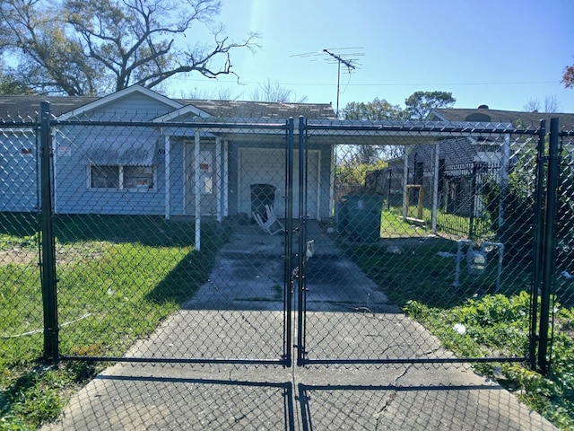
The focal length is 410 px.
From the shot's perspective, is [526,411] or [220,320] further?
[220,320]

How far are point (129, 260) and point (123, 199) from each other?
726 centimetres

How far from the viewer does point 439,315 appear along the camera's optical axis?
4555 millimetres

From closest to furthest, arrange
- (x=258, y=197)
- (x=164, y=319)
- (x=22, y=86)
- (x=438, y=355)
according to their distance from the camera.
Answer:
1. (x=438, y=355)
2. (x=164, y=319)
3. (x=258, y=197)
4. (x=22, y=86)

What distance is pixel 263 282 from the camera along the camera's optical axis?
20.3ft

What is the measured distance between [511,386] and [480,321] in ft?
4.13

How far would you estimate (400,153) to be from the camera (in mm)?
13641

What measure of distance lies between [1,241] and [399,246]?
8.53 metres

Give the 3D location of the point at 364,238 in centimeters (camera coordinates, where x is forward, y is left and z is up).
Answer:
(1036, -195, -58)

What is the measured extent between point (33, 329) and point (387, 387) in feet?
10.8

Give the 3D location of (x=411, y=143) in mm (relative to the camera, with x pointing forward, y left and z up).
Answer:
(11367, -3430, 1994)

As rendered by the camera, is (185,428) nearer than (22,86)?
Yes

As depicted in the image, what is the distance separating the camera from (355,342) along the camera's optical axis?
3.83 metres

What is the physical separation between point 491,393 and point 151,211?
39.3ft

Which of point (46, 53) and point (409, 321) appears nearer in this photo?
point (409, 321)

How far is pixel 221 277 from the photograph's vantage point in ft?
21.0

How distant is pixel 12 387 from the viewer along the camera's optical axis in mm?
2793

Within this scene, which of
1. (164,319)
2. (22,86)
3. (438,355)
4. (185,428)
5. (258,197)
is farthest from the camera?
(22,86)

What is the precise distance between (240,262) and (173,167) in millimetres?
7153

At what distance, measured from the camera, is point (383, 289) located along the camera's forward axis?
5.80 meters

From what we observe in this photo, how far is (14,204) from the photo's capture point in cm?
1346

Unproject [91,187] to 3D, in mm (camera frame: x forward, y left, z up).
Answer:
(13617, 6453, 935)

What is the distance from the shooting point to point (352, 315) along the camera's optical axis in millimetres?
4637
